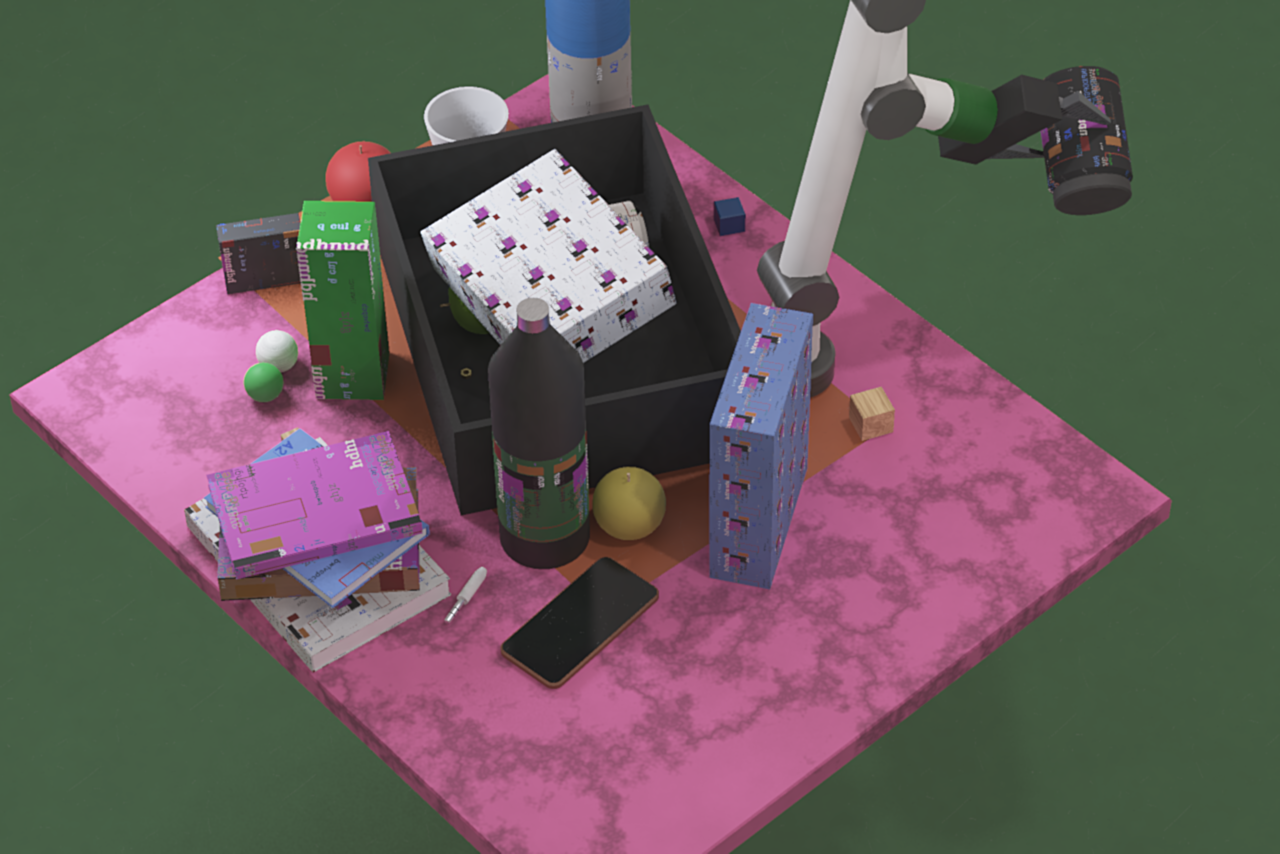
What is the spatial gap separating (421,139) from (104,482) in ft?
5.356

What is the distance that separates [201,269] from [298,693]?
78.3 centimetres

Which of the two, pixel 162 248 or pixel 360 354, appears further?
pixel 162 248

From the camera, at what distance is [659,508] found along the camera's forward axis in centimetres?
309.4

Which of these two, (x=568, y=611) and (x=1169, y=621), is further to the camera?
(x=1169, y=621)

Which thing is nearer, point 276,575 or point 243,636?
point 276,575

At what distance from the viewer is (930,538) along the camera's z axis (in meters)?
3.122

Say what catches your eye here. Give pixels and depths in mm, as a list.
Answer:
- box [344, 299]: 3151 mm
- block [871, 413]: 3189 mm

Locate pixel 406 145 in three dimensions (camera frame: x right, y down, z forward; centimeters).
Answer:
(-34.2, -41.2, 472.6)

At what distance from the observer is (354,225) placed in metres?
3.123

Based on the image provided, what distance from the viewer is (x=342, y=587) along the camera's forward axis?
2.997 metres

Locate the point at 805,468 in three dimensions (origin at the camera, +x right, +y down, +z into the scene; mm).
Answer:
(163, 41, 3171)

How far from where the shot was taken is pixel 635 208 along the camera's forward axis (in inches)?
131.23

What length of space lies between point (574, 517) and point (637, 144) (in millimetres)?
512

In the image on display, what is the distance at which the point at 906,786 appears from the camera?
393.0 centimetres

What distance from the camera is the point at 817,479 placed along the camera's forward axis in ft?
10.420

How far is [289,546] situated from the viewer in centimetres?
301.2

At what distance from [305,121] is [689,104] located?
0.568 meters
